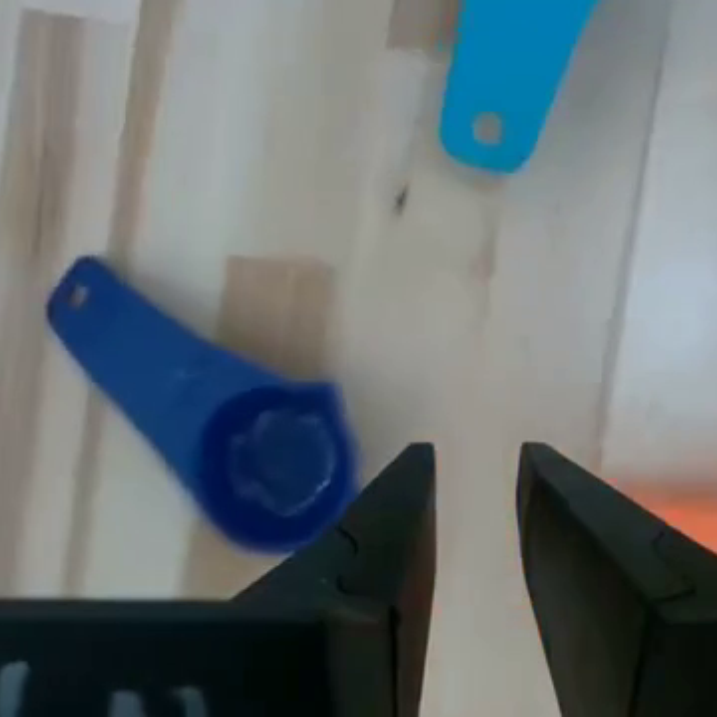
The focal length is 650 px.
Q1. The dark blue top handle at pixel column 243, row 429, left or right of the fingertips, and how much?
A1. For the fingers to line up with the dark blue top handle at pixel column 243, row 429, the hand should shift 67mm to the left.

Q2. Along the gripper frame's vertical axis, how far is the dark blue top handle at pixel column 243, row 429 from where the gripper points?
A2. In the gripper frame, the vertical correction needed to align with the dark blue top handle at pixel column 243, row 429 is 40mm down.

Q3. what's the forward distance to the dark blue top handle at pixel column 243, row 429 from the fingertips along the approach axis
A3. The dark blue top handle at pixel column 243, row 429 lies ahead of the gripper tips, along the gripper axis, by 95mm.

